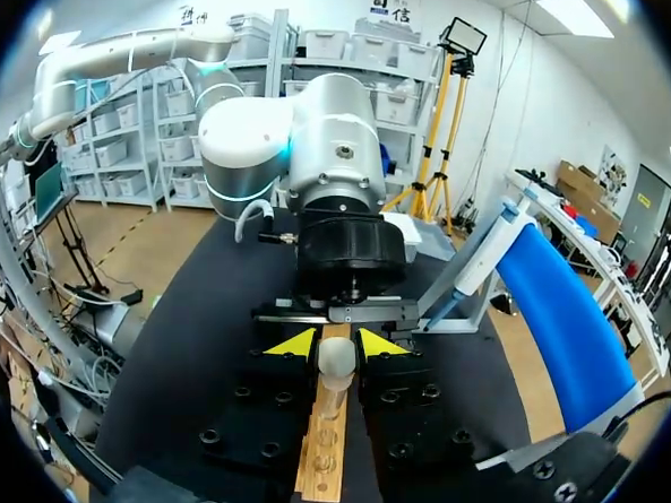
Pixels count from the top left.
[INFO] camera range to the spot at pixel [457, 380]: 0.319 m
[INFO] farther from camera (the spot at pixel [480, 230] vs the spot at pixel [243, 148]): the spot at pixel [480, 230]
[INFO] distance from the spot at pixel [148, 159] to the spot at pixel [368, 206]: 2.682 m
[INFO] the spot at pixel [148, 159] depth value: 1.781 m
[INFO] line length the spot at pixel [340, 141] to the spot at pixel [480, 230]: 0.212 m
